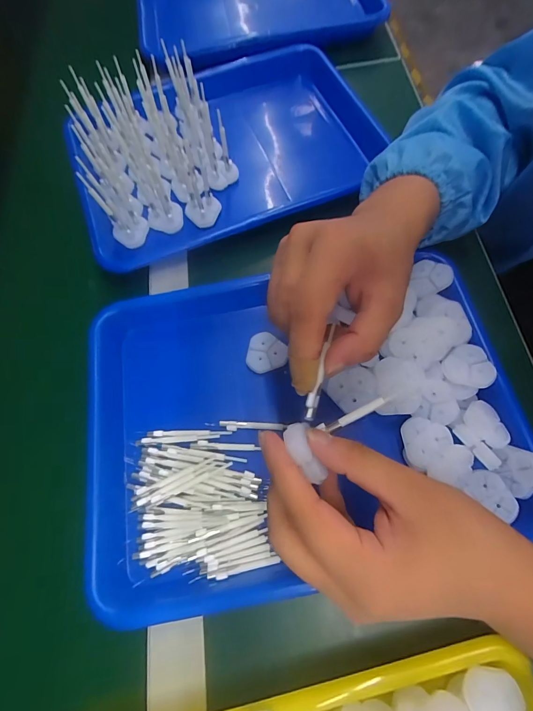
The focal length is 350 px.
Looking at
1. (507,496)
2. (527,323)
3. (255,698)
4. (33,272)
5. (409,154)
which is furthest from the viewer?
(33,272)

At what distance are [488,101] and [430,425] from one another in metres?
0.280

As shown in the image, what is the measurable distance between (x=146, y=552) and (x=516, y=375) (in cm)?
35.0

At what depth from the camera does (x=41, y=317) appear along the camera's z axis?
67.1 cm

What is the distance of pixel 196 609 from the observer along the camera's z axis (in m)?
0.229

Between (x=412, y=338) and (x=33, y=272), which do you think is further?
(x=33, y=272)

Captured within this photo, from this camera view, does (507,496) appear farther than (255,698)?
Yes

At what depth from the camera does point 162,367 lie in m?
0.328

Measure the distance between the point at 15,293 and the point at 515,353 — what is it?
761 mm

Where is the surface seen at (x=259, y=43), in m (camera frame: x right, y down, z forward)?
(-0.009, -0.390, 0.435)

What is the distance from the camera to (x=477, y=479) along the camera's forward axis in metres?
0.261

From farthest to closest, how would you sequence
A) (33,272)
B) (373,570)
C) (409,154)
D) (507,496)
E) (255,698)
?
(33,272)
(409,154)
(507,496)
(255,698)
(373,570)

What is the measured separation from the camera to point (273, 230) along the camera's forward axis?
0.373 metres

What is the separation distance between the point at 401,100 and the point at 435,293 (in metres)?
0.400

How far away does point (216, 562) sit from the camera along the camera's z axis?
0.250 meters

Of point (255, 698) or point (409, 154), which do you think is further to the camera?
point (409, 154)

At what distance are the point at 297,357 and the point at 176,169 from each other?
289 millimetres

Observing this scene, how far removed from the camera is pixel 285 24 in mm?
635

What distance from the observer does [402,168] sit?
0.905 ft

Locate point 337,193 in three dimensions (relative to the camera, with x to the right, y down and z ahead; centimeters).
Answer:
(7.2, -16.4, 35.2)

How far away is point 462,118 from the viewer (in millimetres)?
281

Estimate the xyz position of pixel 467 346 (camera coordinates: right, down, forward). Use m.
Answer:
(0.162, -0.007, 0.279)

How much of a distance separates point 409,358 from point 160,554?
0.241m
